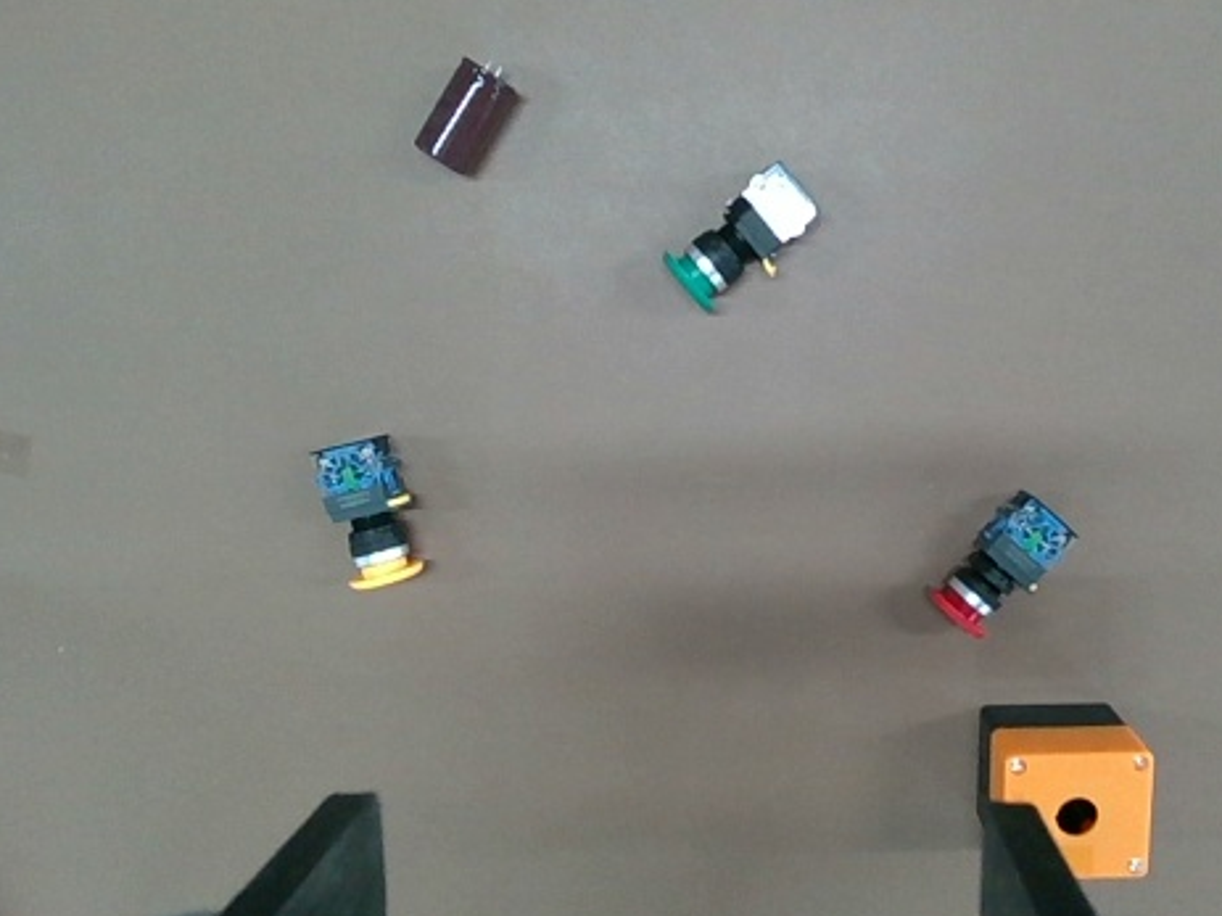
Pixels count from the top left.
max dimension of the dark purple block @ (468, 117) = 53 mm
